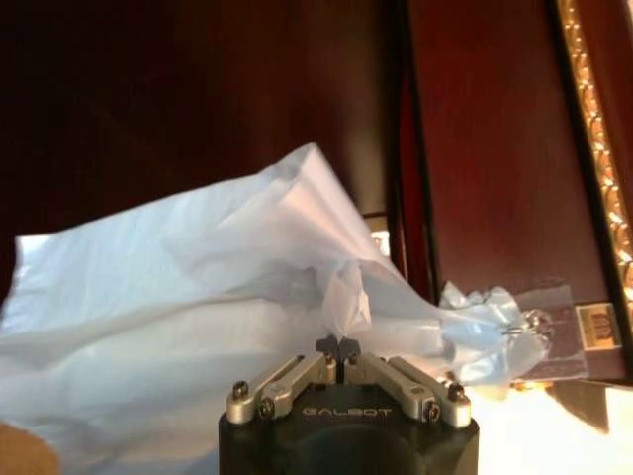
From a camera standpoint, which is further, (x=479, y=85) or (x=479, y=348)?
(x=479, y=85)

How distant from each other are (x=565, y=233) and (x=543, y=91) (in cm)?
10.2

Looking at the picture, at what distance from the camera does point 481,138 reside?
302 millimetres

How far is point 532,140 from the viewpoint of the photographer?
11.52 inches

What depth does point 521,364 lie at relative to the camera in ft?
0.801

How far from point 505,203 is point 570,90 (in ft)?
0.315

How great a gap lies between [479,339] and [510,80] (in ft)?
0.636

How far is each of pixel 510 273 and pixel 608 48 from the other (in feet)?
0.572

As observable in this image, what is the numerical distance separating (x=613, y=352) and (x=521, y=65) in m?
0.202

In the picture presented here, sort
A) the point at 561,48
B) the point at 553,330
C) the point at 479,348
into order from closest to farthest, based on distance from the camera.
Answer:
1. the point at 479,348
2. the point at 553,330
3. the point at 561,48

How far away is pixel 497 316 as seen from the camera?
25.1 centimetres

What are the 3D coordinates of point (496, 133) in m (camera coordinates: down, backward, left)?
(-0.076, -0.301, -0.164)

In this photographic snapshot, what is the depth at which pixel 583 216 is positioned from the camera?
0.273 meters

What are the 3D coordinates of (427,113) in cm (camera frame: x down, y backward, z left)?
(-9.4, -31.6, -10.5)

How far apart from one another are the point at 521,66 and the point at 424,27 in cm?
9.7

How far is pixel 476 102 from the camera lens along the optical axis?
308 millimetres

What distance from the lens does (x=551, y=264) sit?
0.272 metres

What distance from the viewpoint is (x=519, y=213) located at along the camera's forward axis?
0.934 ft

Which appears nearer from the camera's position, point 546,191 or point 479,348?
point 479,348

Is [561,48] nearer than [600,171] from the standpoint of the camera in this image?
No

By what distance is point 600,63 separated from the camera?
0.285m

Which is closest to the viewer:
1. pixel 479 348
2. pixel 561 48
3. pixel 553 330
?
pixel 479 348

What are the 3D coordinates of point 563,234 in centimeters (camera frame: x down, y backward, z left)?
(-0.5, -27.4, -20.8)
